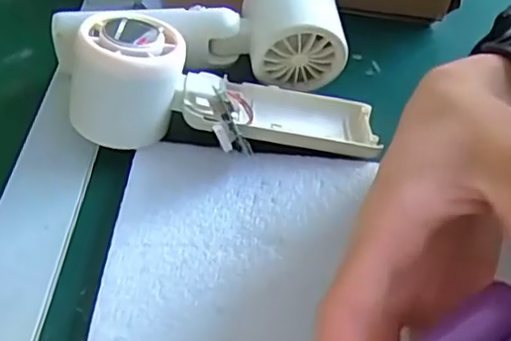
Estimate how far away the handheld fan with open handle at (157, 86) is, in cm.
33.7
